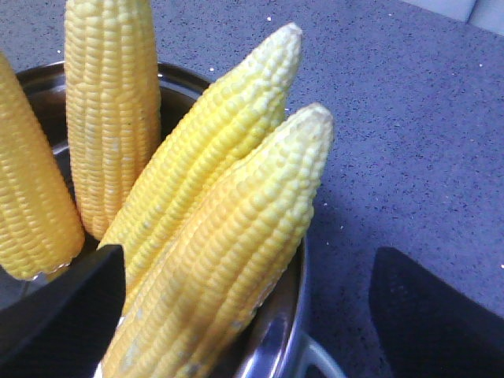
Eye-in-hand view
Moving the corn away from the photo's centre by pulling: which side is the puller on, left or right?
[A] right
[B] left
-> B
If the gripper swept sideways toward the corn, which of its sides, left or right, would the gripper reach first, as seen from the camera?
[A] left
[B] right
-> B
